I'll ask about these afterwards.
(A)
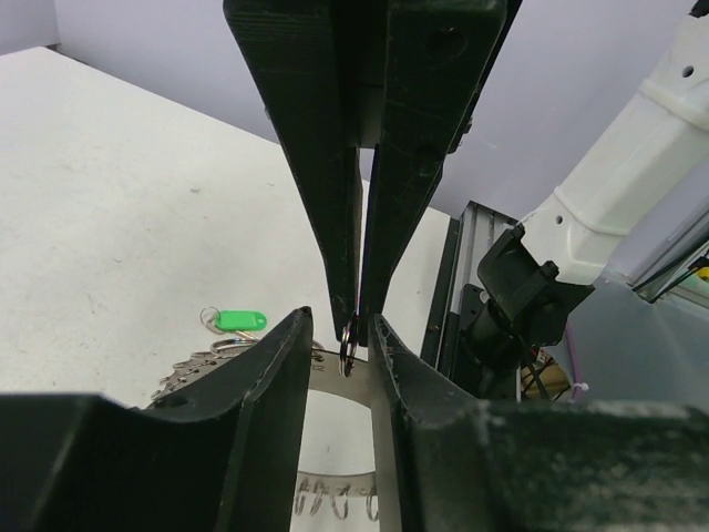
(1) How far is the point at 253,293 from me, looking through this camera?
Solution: 444 millimetres
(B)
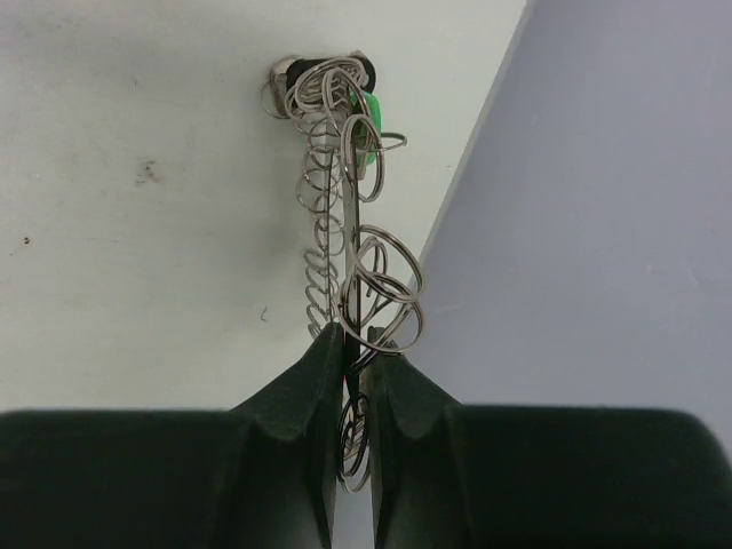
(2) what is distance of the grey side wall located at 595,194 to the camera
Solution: 282 millimetres
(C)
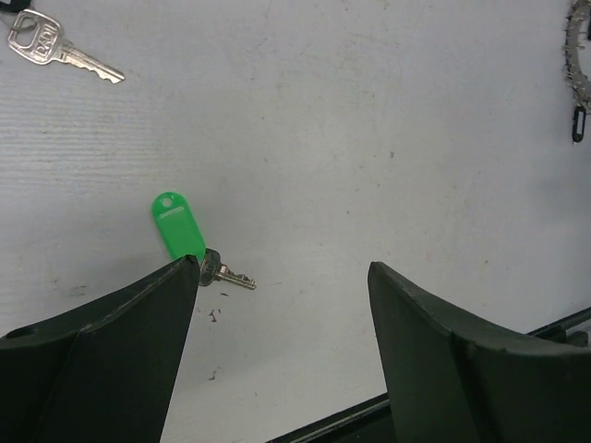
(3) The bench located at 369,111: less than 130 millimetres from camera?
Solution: no
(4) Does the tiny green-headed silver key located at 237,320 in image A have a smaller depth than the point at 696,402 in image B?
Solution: no
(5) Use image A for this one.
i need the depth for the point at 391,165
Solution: 117 millimetres
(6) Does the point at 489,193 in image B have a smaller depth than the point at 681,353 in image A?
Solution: yes
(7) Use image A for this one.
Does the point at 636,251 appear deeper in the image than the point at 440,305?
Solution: yes
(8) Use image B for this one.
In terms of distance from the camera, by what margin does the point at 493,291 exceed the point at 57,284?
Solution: 151 millimetres
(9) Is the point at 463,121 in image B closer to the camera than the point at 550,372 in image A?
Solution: yes
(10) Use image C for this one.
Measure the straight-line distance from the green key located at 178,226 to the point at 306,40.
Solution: 163 millimetres
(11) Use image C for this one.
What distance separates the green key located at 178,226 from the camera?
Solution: 226 millimetres
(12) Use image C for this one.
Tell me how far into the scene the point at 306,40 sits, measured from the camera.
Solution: 265 millimetres
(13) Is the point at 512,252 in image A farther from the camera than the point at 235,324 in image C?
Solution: yes
